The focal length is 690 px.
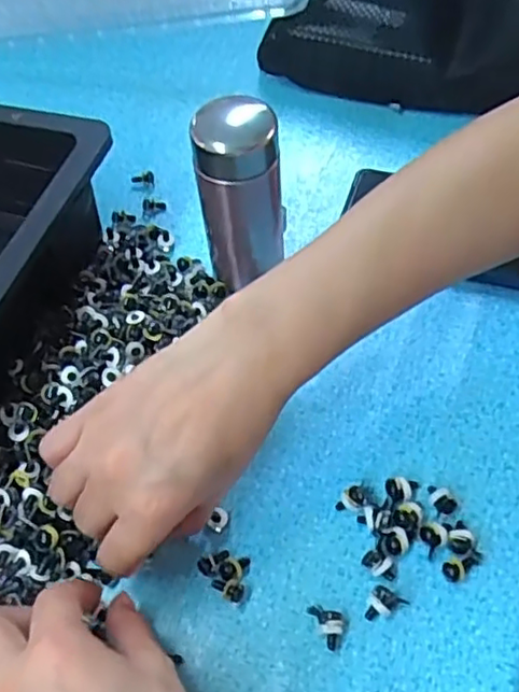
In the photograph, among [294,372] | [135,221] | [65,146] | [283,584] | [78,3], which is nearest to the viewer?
[294,372]

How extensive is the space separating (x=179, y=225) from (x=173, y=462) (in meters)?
0.253

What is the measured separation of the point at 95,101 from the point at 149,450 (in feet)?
1.319

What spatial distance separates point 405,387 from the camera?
42.7 cm

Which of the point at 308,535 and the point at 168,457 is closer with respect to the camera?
the point at 168,457

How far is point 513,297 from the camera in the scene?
460 millimetres

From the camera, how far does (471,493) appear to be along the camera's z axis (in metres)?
0.386

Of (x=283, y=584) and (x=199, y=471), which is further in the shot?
(x=283, y=584)

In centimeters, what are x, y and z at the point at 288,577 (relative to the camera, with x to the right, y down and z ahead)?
(1.5, 12.2, 36.7)

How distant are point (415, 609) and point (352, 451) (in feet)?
0.300

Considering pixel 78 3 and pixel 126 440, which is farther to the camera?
pixel 78 3

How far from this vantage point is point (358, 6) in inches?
21.75

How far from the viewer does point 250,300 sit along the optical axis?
0.320 meters

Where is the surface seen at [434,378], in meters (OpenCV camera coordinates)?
(0.107, 0.020, 0.429)

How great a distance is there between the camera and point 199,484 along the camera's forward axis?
307 mm

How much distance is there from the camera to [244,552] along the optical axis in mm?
376

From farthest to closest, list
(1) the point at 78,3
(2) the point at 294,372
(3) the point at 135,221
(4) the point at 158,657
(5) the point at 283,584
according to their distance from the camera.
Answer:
(1) the point at 78,3 > (3) the point at 135,221 > (5) the point at 283,584 > (2) the point at 294,372 > (4) the point at 158,657

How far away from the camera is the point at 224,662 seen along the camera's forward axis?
1.132 feet

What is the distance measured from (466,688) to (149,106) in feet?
1.616

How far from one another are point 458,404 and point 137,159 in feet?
1.038

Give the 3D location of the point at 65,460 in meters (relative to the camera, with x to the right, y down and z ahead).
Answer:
(-0.093, 0.055, 0.329)

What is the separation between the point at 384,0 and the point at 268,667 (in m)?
0.484

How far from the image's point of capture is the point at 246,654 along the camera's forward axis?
34.6 centimetres
